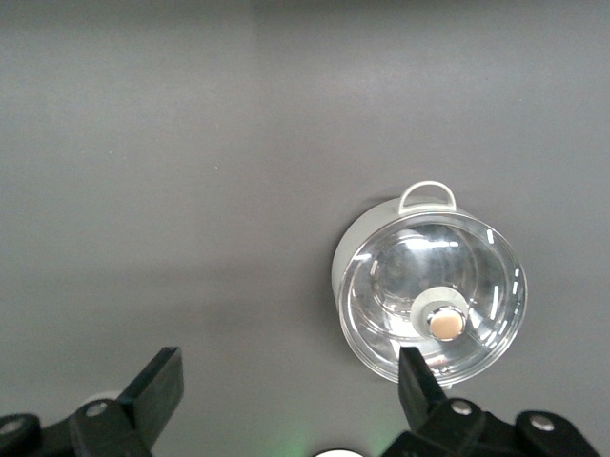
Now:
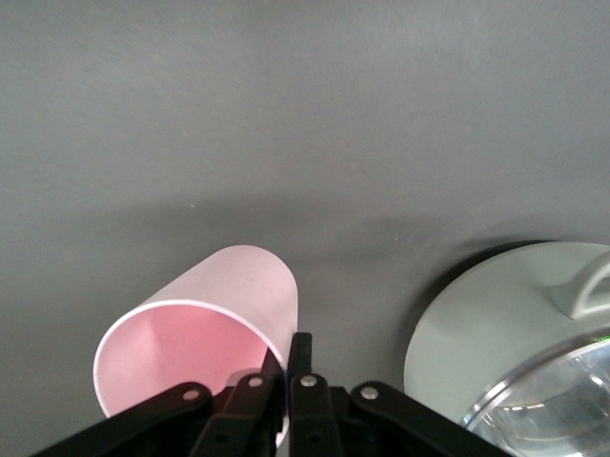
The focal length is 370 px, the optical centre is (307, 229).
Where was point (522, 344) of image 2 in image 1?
[375, 227]
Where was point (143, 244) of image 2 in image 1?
[182, 188]
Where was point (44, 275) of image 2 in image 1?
[118, 204]
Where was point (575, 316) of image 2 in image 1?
[400, 212]
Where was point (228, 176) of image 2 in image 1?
[236, 151]
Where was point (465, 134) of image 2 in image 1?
[366, 136]
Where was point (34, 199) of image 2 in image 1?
[122, 157]
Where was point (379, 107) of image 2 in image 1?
[321, 119]
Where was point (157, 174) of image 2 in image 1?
[197, 147]
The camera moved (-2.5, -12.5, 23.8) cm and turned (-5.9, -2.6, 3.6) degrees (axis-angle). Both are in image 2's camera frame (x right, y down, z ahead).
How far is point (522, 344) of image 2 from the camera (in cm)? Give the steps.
Match in image 1: (375, 227)
Lens distortion: small
Corrected for the turn = (375, 227) rotated by (5.9, 2.6, -3.6) degrees = (392, 184)
Shift in y = 184 − 344 = -160 px
Pixels from centre = 184 − 229 = -45 px
Depth = (focal length × move down − pixels from centre × move ahead) ÷ shift = (370 × (-12.5) − (-45) × 23.8) ÷ (-160) = (-4625 − (-1071)) ÷ (-160) = -3554 ÷ (-160) = 22.2 cm
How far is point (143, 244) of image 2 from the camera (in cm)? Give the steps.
Match in image 1: (182, 188)
Lens distortion: small
Corrected for the turn = (182, 188) rotated by (5.9, 2.6, -3.6) degrees = (195, 157)
Shift in y = 157 − 244 = -87 px
Pixels from centre = 157 − 229 = -72 px
Depth = (focal length × move down − pixels from centre × move ahead) ÷ shift = (370 × (-12.5) − (-72) × 23.8) ÷ (-87) = (-4625 − (-1713.6)) ÷ (-87) = -2911.4 ÷ (-87) = 33.5 cm
